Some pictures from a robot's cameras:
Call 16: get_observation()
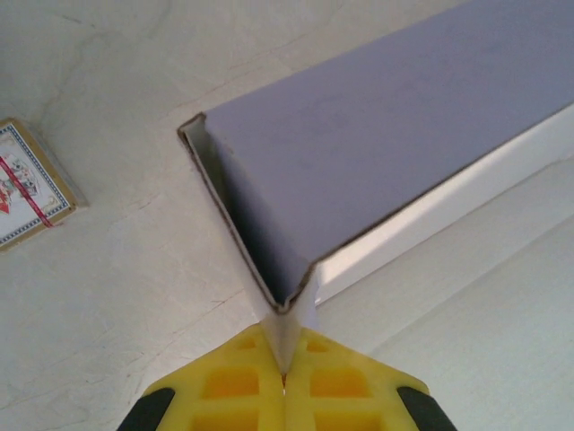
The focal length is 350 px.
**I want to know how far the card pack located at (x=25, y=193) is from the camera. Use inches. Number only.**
7.5

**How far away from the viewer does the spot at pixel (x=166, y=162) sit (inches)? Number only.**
8.7

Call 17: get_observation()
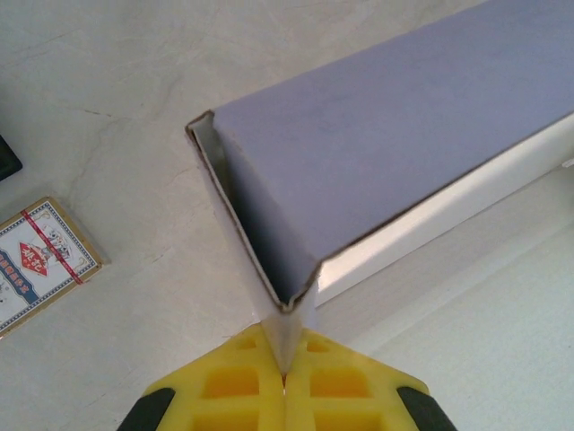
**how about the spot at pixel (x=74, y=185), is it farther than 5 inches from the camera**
Yes.

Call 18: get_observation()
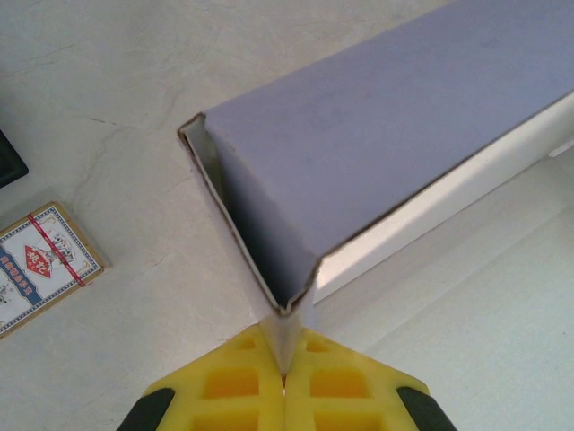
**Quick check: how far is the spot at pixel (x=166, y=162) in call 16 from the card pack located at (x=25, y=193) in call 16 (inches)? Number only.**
3.0

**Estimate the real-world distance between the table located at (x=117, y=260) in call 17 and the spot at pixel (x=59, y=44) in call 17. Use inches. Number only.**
6.3

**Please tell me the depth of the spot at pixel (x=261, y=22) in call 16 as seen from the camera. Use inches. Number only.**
8.8

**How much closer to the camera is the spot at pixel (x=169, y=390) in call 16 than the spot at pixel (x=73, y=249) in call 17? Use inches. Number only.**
6.5

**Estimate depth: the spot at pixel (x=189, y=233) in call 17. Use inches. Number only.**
10.3

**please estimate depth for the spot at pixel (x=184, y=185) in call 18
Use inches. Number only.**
10.8

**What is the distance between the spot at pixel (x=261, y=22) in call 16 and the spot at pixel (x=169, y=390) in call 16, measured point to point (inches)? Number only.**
8.9

